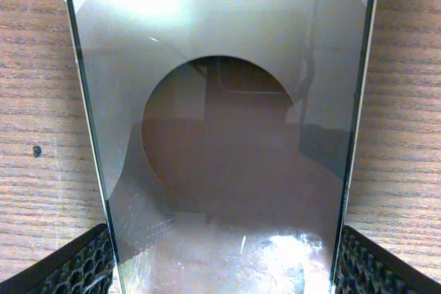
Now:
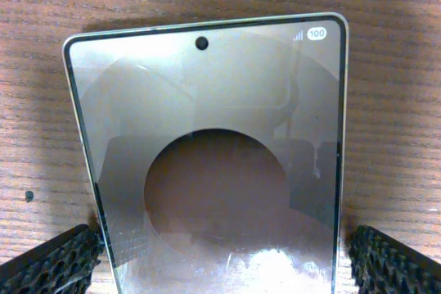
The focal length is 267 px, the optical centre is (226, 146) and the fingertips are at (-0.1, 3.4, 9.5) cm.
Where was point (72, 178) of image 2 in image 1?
[79, 130]
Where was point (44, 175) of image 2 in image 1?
[50, 128]
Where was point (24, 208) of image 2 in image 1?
[33, 164]
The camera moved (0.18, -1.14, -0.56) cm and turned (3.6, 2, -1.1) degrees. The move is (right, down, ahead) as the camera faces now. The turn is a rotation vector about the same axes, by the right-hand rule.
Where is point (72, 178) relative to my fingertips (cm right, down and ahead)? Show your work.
Same point in image 1: (79, 130)
Lens distortion: small
With the camera's turn undone = (79, 130) rotated by (-3.6, -2, 1.1) degrees = (67, 144)
Disparity in y = 144 − 178 = -34 px
Pixels from centre = 144 − 146 = -2 px
Depth = (focal length × move down − pixels from centre × move ahead) / disparity = (267 × (-1.14) − (-2) × (-0.56)) / (-34) = (-304.38 − 1.12) / (-34) = -305.5 / (-34) = 9.0 cm
Right of the camera = (x − centre x) × depth / focal length = (72 − 226) × 9.0 / 267 = -5.2 cm
Down from the camera = (y − centre y) × depth / focal length = (178 − 146) × 9.0 / 267 = 1.1 cm
From the fingertips = (right, down, depth) − fingertips = (-5.2, 1.1, 9.0) − (-0.1, 3.4, 9.5) = (-5.1, -2.3, -0.5) cm
Is that point where the fingertips would close? no
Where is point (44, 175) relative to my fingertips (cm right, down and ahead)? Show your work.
Same point in image 1: (50, 128)
Lens distortion: small
With the camera's turn undone = (50, 128) rotated by (-3.6, -2, 1.1) degrees = (37, 141)
Disparity in y = 141 − 175 = -34 px
Pixels from centre = 141 − 146 = -5 px
Depth = (focal length × move down − pixels from centre × move ahead) / disparity = (267 × (-1.14) − (-5) × (-0.56)) / (-34) = (-304.38 − 2.8) / (-34) = -307.18 / (-34) = 9.0 cm
Right of the camera = (x − centre x) × depth / focal length = (44 − 226) × 9.0 / 267 = -6.1 cm
Down from the camera = (y − centre y) × depth / focal length = (175 − 146) × 9.0 / 267 = 1.0 cm
From the fingertips = (right, down, depth) − fingertips = (-6.1, 1.0, 9.0) − (-0.1, 3.4, 9.5) = (-6.0, -2.4, -0.5) cm
Is that point where the fingertips would close? no
